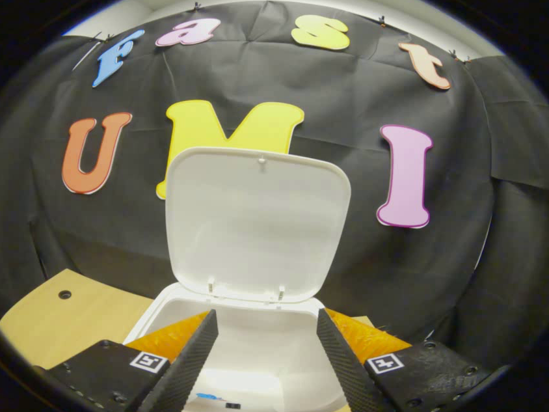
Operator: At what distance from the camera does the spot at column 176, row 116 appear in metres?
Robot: 0.454 m
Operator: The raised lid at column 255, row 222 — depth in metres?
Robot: 0.213 m
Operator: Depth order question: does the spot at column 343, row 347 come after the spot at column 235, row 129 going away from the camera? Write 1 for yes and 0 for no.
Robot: 0
